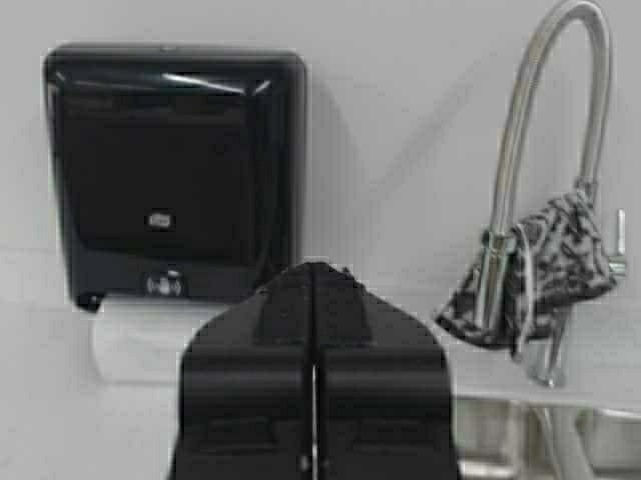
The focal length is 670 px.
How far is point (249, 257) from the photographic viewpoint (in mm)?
793

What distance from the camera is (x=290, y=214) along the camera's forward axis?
0.799 metres

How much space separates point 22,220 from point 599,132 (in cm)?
81.3

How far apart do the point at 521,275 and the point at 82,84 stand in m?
0.516

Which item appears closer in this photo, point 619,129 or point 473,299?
point 473,299

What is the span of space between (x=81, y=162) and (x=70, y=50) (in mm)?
126

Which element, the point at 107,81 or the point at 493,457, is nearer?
the point at 107,81

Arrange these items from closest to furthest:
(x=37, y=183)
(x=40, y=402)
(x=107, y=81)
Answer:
(x=107, y=81)
(x=40, y=402)
(x=37, y=183)

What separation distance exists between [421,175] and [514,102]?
0.272 metres

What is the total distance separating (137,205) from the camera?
0.772m

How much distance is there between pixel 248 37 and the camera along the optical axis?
33.78 inches

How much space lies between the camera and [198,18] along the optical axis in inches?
33.66

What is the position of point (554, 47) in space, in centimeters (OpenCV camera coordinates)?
(28.3, -26.0, 81.6)

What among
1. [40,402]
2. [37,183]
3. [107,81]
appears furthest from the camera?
[37,183]

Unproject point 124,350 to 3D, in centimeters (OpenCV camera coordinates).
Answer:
(-24.8, 11.5, 83.2)

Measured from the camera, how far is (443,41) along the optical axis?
0.832 metres

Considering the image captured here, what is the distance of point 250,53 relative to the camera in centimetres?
78.3

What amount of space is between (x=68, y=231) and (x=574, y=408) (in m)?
0.681

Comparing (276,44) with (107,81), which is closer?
(107,81)

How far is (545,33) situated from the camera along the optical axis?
2.084 feet

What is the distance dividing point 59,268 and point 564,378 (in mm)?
761

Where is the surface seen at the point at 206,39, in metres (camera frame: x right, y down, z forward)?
(-0.151, -0.286, 0.866)

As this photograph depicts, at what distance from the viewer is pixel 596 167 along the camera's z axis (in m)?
0.796
